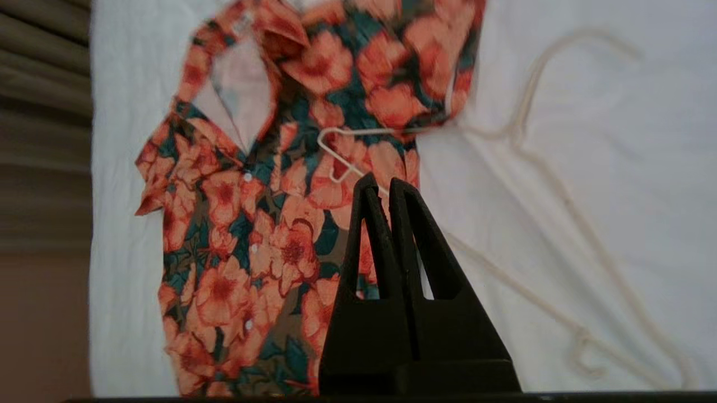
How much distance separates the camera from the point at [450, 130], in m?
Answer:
0.357
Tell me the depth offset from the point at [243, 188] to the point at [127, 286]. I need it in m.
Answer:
0.195
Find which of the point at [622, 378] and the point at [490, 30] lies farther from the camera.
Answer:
point at [490, 30]
